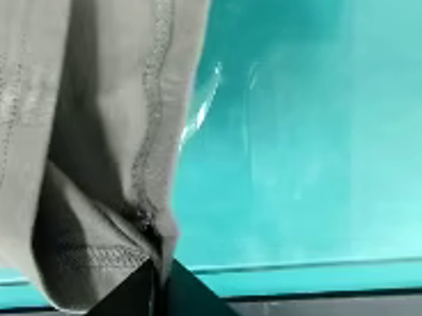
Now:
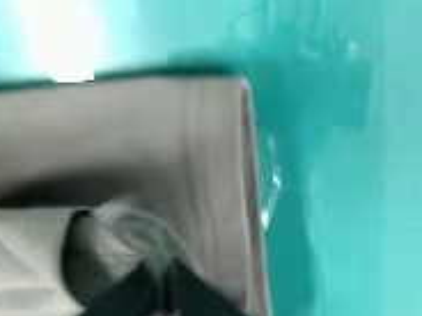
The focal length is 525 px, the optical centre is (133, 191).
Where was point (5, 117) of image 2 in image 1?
out of view
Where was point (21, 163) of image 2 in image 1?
out of view
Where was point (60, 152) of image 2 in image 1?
out of view
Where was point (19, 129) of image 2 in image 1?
out of view
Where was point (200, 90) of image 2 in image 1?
out of view
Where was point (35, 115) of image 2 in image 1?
out of view
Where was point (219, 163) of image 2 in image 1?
out of view
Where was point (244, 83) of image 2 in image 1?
out of view
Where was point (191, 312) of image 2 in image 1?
on the gripper
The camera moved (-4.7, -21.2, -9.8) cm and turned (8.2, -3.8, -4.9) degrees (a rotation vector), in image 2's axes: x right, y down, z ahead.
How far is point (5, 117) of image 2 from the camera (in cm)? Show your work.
Same point in image 1: out of view, so can't triangulate
Estimated depth: about 22.0 cm
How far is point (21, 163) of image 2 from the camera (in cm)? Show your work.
Same point in image 1: out of view, so can't triangulate
Estimated depth: about 22.5 cm
